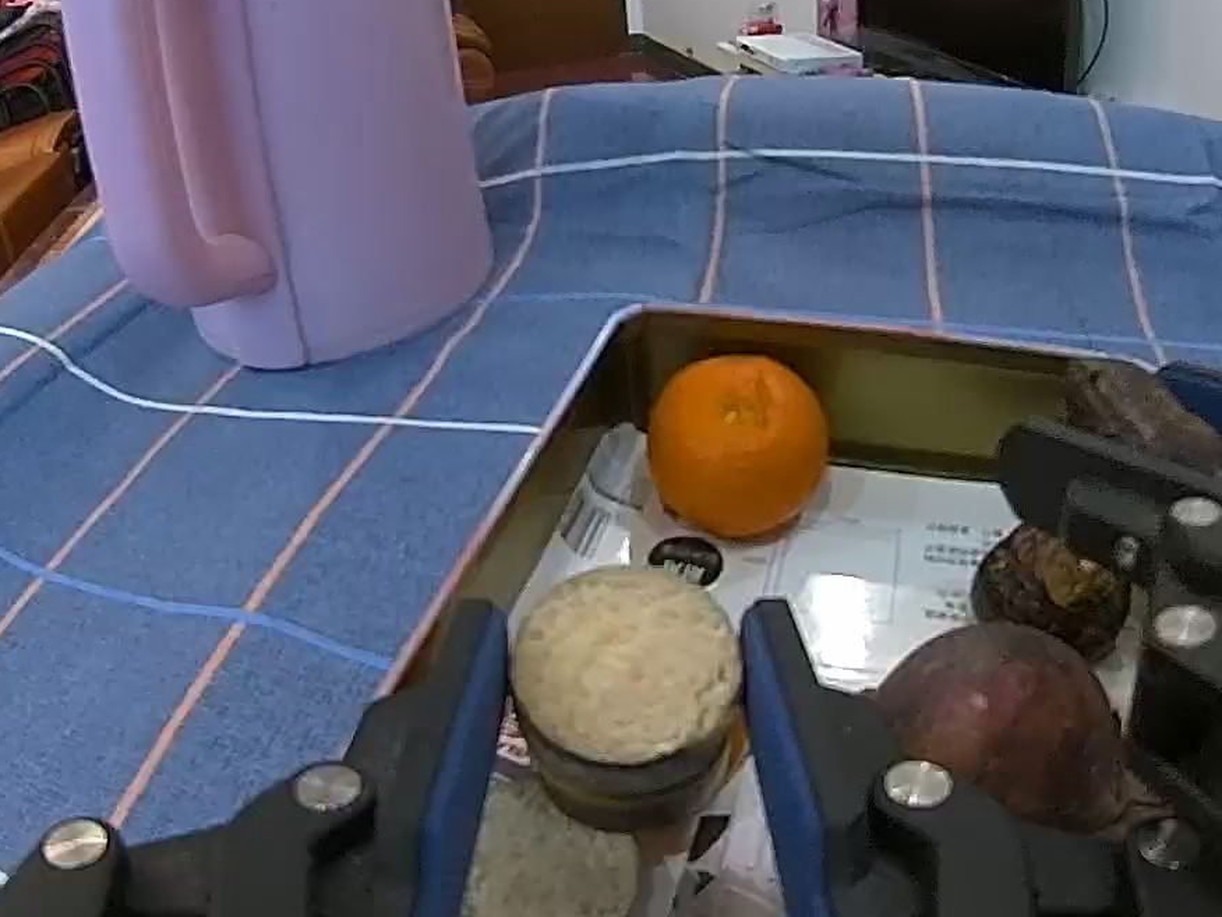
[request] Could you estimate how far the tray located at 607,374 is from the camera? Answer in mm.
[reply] I'd say 221 mm.
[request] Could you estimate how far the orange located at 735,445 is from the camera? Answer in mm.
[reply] I'd say 199 mm.
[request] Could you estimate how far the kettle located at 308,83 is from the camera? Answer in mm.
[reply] I'd say 263 mm.
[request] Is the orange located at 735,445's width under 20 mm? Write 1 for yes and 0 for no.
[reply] 0
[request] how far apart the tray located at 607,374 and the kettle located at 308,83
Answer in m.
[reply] It comes to 0.151 m.
